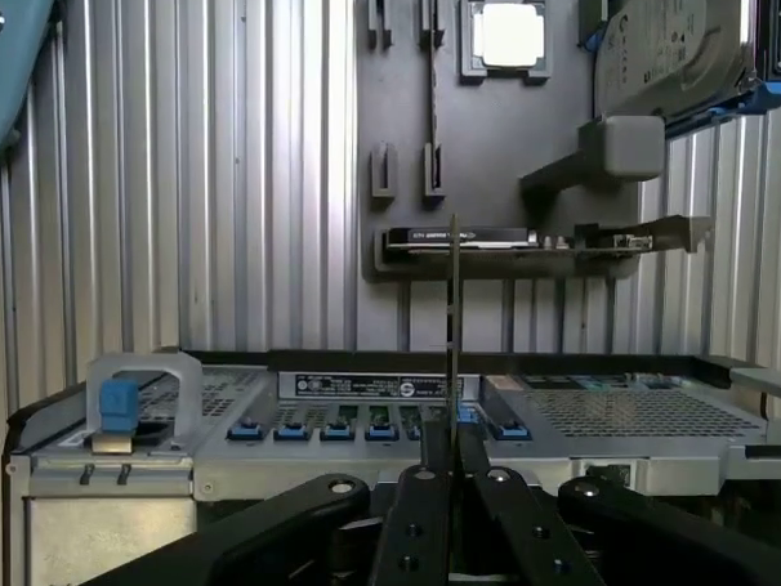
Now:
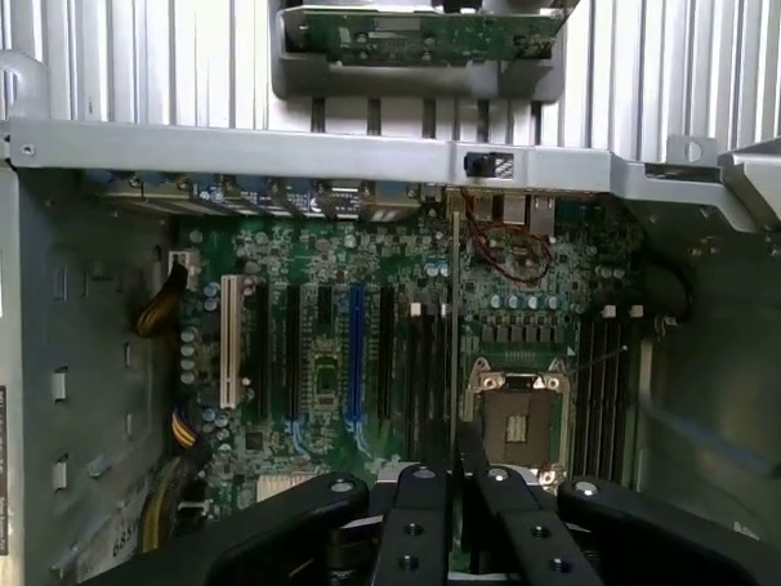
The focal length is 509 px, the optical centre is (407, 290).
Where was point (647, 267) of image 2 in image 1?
hidden
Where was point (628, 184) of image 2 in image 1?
[730, 464]
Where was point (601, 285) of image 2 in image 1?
hidden
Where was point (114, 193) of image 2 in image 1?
hidden
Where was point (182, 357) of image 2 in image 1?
hidden
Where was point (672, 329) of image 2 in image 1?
[744, 510]
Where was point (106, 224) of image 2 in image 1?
hidden
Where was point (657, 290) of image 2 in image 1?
hidden
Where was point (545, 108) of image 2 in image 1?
[619, 283]
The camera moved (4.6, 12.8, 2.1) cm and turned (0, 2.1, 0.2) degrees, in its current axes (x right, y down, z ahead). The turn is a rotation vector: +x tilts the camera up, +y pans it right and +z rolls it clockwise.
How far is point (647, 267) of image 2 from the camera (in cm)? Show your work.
In image 1: hidden, so can't triangulate
Depth ≈ 35.9 cm
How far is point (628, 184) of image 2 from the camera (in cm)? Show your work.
In image 1: (730, 464)
Lens distortion: small
With the camera's turn undone = (730, 464) rotated by (0, -2.1, -0.2) degrees = (705, 459)
Parallax in y = 459 - 184 = 275 px
Pixels from centre = 459 - 290 = 169 px
Depth = (focal length * move down - pixels from centre * move ahead) / parallax = (509 * 12.8 - 169 * 2.1) / 275 = (6515.2 - 354.9) / 275 = 6160.3 / 275 = 22.4 cm
